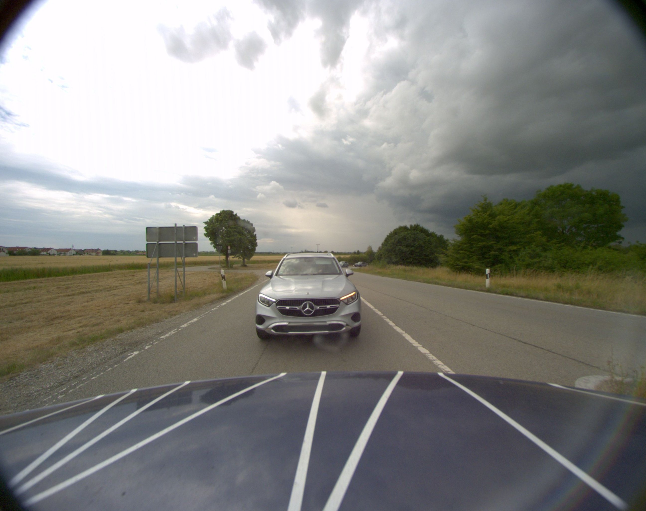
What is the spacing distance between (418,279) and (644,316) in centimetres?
1029

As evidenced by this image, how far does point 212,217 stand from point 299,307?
1296 inches

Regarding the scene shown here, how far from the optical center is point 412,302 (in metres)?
8.26

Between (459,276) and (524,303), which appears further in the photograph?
(459,276)

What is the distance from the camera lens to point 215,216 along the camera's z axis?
100ft

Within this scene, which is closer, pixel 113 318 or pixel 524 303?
pixel 113 318

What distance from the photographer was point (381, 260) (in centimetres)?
3862

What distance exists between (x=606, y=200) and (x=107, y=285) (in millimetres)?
35981

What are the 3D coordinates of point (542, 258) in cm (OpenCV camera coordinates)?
(1502, 2, 1561)

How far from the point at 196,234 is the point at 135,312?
3330 mm

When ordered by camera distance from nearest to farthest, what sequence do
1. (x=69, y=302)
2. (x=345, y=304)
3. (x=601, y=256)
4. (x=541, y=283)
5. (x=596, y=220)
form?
(x=345, y=304), (x=69, y=302), (x=541, y=283), (x=601, y=256), (x=596, y=220)

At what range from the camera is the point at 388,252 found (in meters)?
38.2

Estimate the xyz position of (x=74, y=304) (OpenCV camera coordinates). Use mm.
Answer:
(-9822, 1808, 8905)

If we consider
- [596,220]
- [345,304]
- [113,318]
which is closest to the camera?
[345,304]

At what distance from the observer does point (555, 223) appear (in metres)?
20.0

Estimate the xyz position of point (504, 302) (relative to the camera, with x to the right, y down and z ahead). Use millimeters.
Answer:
(6698, 1636, 8425)

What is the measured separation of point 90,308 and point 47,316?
1.00 m

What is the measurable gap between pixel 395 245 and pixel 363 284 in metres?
25.2

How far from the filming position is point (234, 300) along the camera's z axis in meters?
8.68

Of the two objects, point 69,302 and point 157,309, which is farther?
point 69,302

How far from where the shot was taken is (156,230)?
8.97 m

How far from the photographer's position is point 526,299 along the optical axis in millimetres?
8851

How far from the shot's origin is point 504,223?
16856mm
